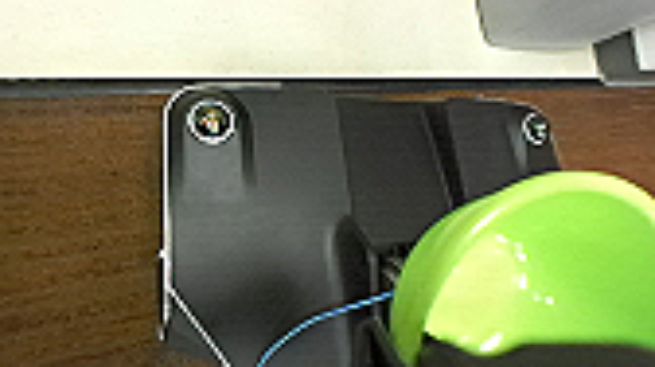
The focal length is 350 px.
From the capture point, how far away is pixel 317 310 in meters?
0.414

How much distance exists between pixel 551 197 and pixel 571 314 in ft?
0.175

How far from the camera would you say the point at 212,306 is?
1.281 ft

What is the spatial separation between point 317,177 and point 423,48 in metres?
0.558

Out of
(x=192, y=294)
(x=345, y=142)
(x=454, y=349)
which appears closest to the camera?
(x=454, y=349)

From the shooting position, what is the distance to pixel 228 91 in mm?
455

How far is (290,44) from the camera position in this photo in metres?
0.813

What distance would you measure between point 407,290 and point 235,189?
0.325 meters

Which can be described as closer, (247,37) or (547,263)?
(547,263)

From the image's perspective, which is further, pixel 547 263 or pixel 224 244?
pixel 224 244

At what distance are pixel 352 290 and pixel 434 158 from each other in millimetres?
272

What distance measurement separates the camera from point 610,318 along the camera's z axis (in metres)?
0.133

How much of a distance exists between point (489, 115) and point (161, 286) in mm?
556

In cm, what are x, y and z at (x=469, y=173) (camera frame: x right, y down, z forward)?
(22.4, -1.5, 55.6)

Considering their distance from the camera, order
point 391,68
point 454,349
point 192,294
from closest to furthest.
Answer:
point 454,349
point 192,294
point 391,68

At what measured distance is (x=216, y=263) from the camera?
1.324 ft

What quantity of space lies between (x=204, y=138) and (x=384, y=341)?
373 mm

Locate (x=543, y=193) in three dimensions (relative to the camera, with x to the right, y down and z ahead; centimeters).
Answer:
(7.1, 0.3, 11.6)

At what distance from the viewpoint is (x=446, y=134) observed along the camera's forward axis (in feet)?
1.866

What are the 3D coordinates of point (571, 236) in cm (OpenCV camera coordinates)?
(9.6, 2.1, 13.9)

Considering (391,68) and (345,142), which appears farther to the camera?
(391,68)

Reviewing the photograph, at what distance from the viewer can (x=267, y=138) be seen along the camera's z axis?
0.459 meters

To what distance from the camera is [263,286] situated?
16.10 inches
